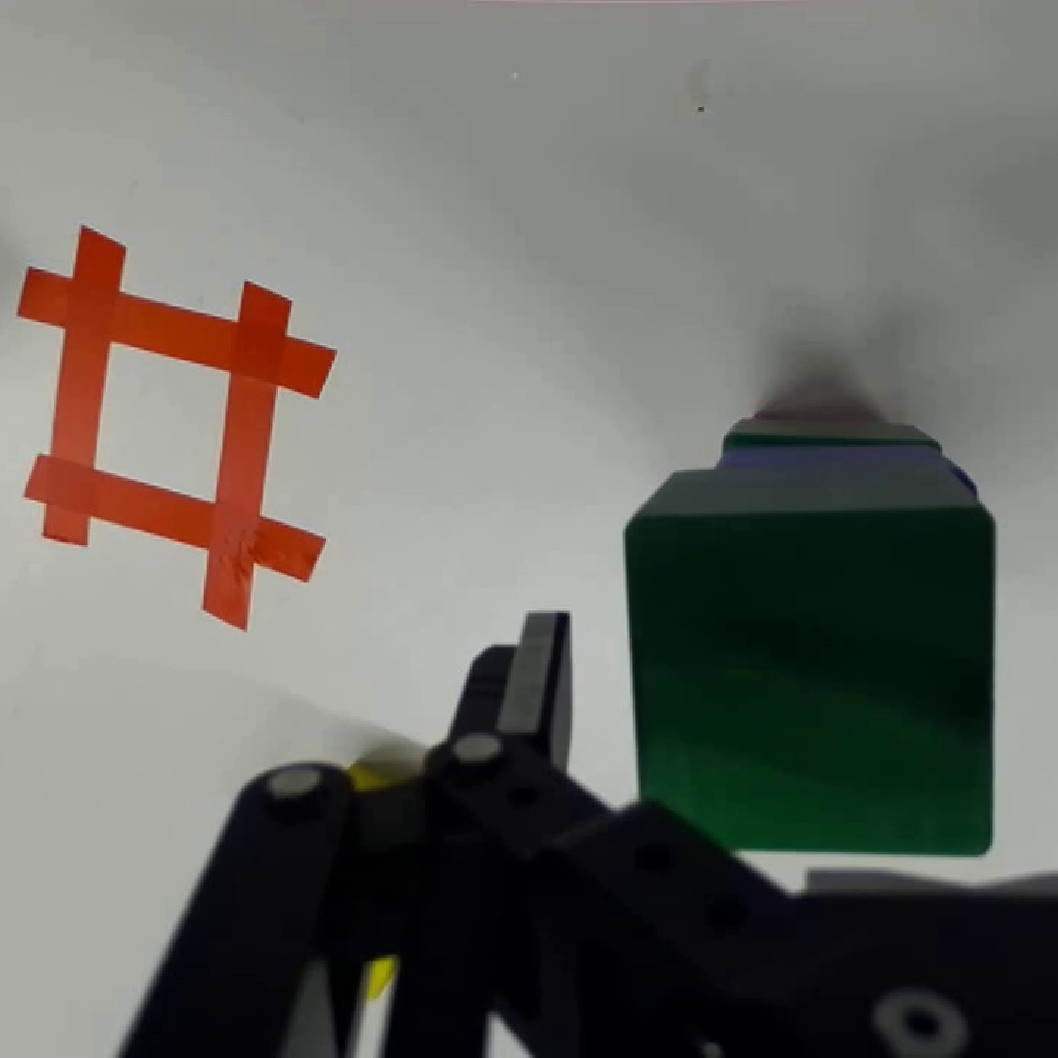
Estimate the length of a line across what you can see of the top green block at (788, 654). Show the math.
Physical span ≈ 4.8 cm
Edge pixels: (632, 654), (991, 654)
Span in the image = 991 − 632 = 359 px
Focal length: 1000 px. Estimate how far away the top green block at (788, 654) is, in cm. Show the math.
Depth = focal length × physical span ÷ span in the image = 1000 × 4.8 ÷ 359 = 13.4 cm
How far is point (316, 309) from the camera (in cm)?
34.8
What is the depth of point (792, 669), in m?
0.137
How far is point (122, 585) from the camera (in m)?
0.380
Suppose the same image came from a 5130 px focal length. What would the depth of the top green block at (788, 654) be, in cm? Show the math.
Depth = focal length × physical span ÷ span in the image = 5130 × 4.8 ÷ 359 = 68.6 cm
